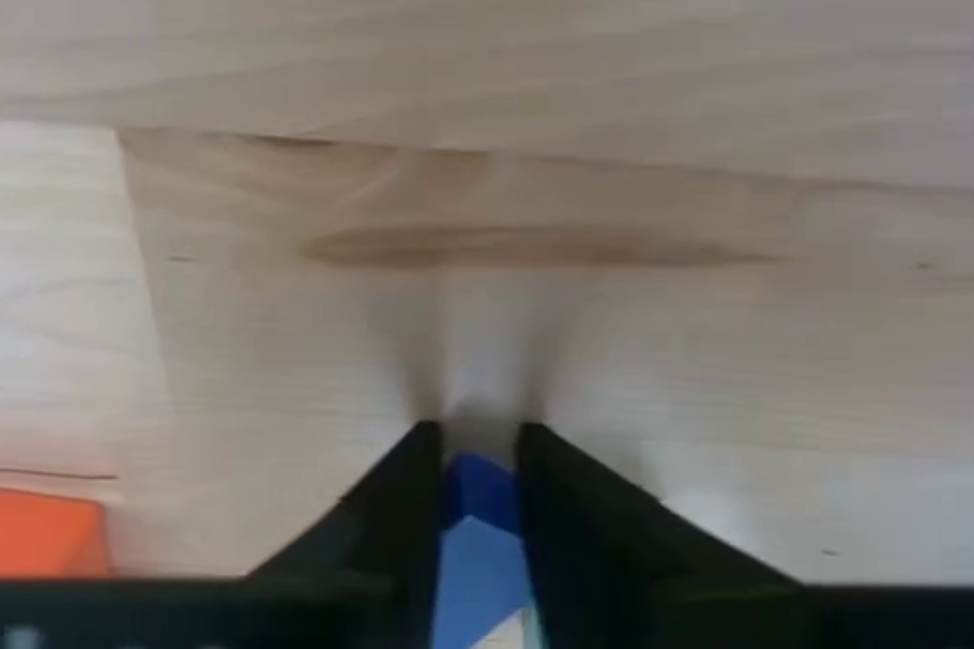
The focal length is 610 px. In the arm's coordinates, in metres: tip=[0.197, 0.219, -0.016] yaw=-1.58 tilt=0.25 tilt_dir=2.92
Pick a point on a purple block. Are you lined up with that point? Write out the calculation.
Purple block: at (473, 496)
Where the gripper would land: (484, 439)
Gap right in the image ≈ -0.002 m
Gap up in the image ≈ 0.001 m
Image right, in the arm's axes = (cos(yaw), sin(yaw)) = (cos(-1.58), sin(-1.58)) = (-0.009, -1.000)
Image up, in the arm's axes = (-sin(yaw), cos(yaw)) = (1.000, -0.009)
Move = gap right × image right + gap up × image up = -0.002 × (-0.009, -1.000) + 0.001 × (1.000, -0.009) = (0.001, 0.002) m
Target = tip + move = (0.197, 0.219) + (0.001, 0.002) = (0.198, 0.221) m
Length of the move = √(0.001² + 0.002²) = 0.002 m
Lined up (within 0.02 m)? 0.002 < 0.02, so yes
